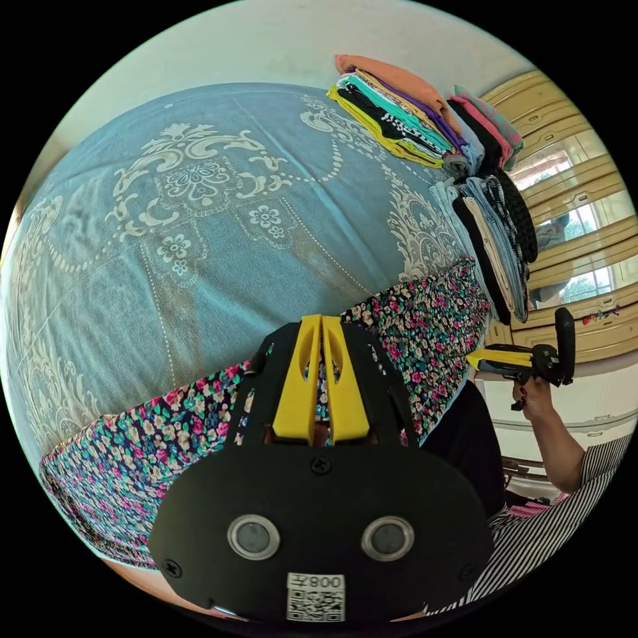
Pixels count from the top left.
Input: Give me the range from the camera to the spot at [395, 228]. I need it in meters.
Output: 0.350
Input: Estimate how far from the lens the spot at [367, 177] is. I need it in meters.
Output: 0.349
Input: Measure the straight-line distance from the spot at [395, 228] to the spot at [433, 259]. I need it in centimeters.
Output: 12.9
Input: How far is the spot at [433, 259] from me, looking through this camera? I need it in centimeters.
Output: 39.0
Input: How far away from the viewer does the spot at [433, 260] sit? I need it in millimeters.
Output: 389
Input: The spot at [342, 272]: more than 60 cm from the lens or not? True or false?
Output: False
